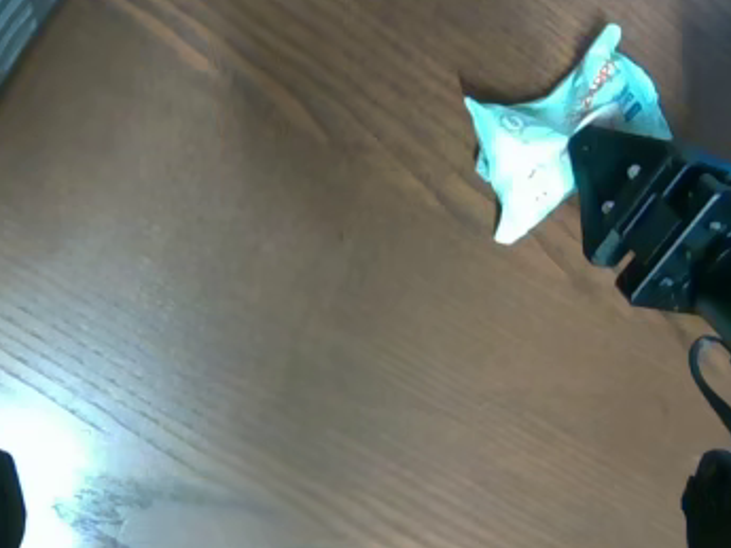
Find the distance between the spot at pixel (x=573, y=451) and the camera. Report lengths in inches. 16.0 in
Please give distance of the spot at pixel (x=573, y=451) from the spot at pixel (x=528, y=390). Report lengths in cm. 4.7 cm
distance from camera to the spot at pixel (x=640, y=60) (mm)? 411 mm
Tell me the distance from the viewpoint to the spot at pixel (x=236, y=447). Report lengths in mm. 356 mm
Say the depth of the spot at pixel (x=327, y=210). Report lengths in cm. 36.4 cm
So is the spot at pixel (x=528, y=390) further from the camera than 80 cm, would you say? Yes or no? no
